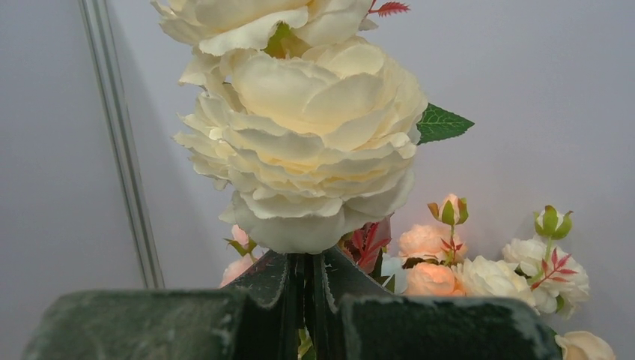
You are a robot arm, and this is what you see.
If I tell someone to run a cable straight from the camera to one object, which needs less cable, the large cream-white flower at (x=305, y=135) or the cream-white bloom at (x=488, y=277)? The large cream-white flower.
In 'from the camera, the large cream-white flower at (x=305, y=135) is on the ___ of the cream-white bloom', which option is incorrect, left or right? Right.
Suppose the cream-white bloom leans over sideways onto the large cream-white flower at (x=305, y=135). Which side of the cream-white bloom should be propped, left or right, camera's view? Left.
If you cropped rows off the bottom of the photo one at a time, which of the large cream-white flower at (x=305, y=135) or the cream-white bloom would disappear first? The cream-white bloom.
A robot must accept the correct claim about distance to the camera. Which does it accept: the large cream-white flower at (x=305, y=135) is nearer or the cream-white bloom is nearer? The large cream-white flower is nearer.
